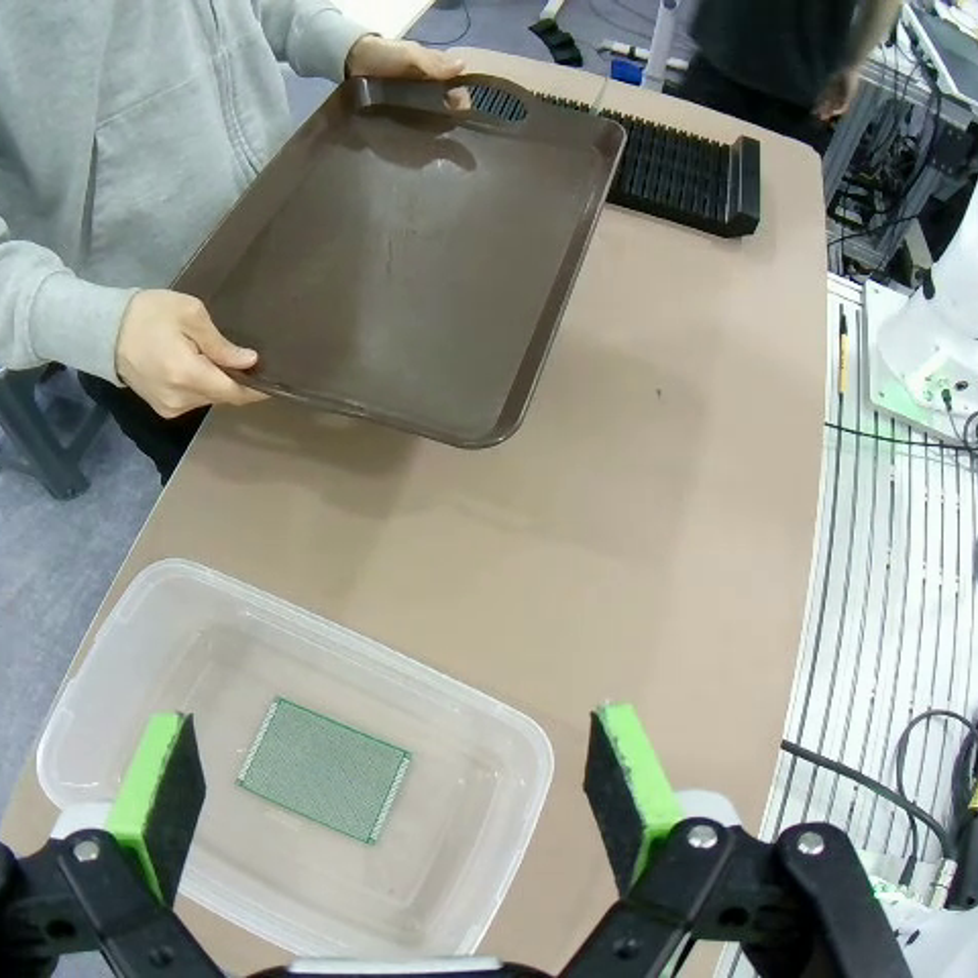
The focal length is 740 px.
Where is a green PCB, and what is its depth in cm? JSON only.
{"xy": [327, 767], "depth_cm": 54.5}
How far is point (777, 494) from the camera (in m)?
0.65
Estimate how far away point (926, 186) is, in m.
1.46
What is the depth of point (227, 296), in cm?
58.4
